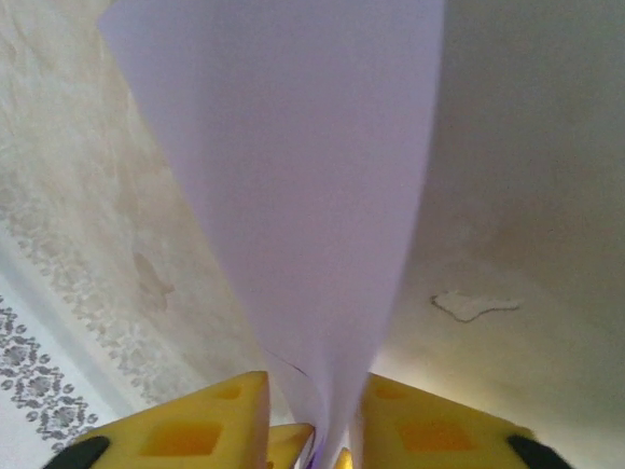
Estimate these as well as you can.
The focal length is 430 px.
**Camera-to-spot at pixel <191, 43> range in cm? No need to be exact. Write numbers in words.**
nine centimetres

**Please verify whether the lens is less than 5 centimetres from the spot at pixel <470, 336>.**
nope

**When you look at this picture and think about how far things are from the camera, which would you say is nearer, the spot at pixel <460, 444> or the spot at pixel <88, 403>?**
the spot at pixel <460, 444>

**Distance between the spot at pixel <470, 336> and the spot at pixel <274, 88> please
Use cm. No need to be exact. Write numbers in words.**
six centimetres

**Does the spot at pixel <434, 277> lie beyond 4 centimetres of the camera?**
yep

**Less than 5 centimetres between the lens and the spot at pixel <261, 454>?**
nope

